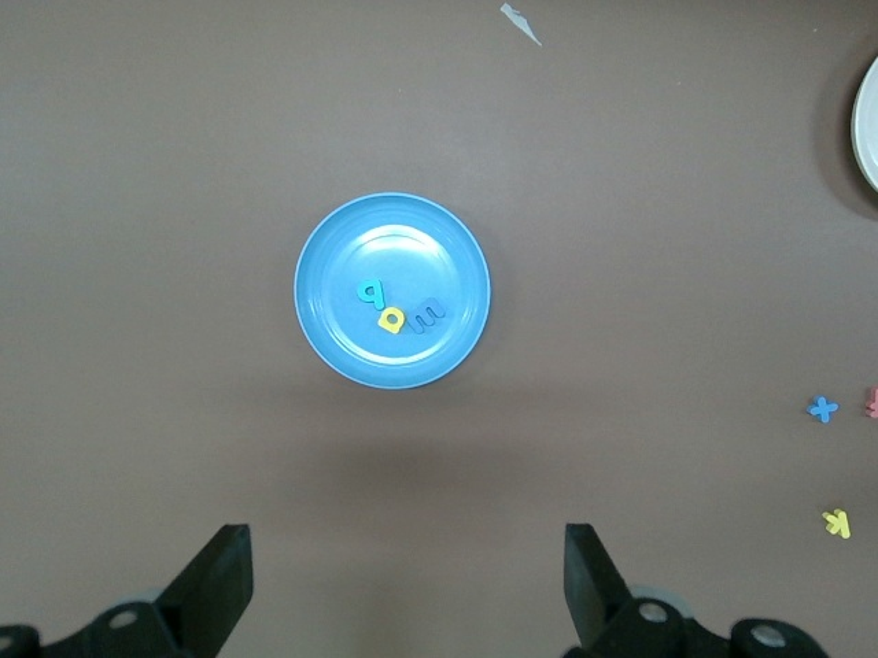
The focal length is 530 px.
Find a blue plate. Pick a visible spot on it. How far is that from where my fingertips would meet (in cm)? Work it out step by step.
Where the fingertips would meet: pixel (409, 535), depth ≈ 16.4 cm
Blue plate: pixel (391, 287), depth ≈ 55.3 cm
Forward = object depth - fingertip depth = 55.3 - 16.4 = 38.9 cm
Right of the fingertips ≈ -4.3 cm
Down from the fingertips ≈ -11.2 cm
Total distance = √(forward² + right² + down²) = √(38.9² + (-4.3)² + (-11.2)²) = 40.7 cm
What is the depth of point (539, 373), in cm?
57.1
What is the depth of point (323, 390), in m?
0.572
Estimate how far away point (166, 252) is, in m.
0.552
